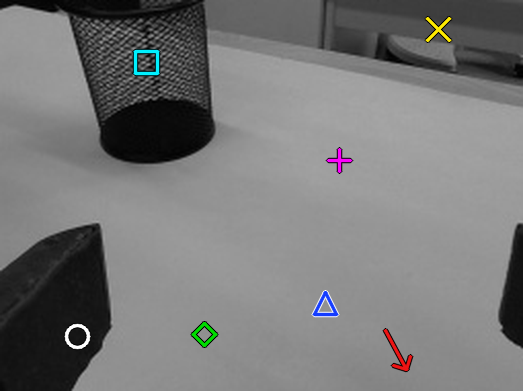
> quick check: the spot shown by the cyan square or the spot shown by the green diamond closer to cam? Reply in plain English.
The spot shown by the green diamond sits closer.
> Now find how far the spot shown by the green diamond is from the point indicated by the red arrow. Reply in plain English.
They're about 3.4 inches apart.
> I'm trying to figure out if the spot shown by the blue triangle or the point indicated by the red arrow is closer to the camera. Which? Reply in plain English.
The point indicated by the red arrow, it seems.
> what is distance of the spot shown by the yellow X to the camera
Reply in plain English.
52.7 inches.
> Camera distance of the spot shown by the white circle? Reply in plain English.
It's about 3.1 inches away.
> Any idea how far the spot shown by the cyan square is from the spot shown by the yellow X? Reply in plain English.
Around 51.1 inches, point to point.
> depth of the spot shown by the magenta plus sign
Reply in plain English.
The camera is 11.8 inches from the spot shown by the magenta plus sign.
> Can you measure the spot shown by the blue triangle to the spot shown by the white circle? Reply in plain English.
I get 5.6 inches.
